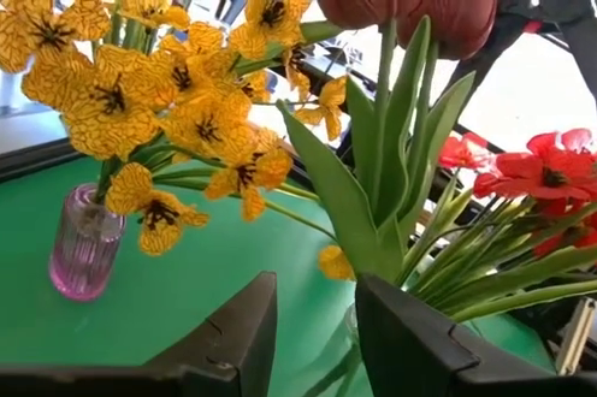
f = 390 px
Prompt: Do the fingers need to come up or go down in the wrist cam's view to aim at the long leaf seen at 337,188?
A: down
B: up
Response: B

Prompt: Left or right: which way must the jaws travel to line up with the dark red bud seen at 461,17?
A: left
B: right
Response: B

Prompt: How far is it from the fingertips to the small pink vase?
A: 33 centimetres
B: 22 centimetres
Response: B

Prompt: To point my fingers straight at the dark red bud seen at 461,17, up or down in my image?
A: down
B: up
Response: B

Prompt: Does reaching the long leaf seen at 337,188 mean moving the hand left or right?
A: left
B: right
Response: B

